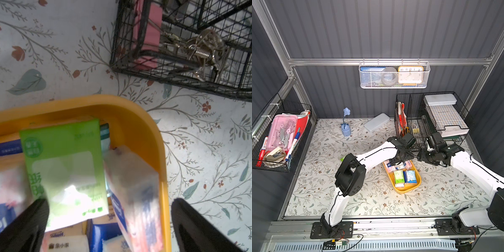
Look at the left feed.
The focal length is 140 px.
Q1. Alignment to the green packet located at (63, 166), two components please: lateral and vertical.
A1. 0.028 meters left, 0.026 meters up

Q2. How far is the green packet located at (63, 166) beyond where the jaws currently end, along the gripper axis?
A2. 0.007 meters

